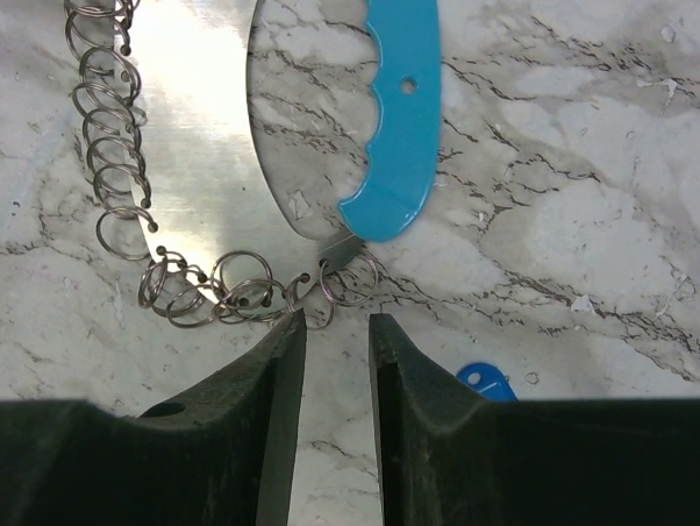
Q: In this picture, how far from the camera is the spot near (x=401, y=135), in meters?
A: Estimated at 0.18 metres.
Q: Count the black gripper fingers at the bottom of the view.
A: Two fingers.
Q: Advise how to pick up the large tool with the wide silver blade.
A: Grip it by the blue handle.
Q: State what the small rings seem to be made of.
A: The small rings seem to be made of metal.
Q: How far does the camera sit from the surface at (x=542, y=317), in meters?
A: About 0.19 metres from the camera.
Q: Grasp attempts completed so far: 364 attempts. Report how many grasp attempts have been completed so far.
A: 364 attempts.
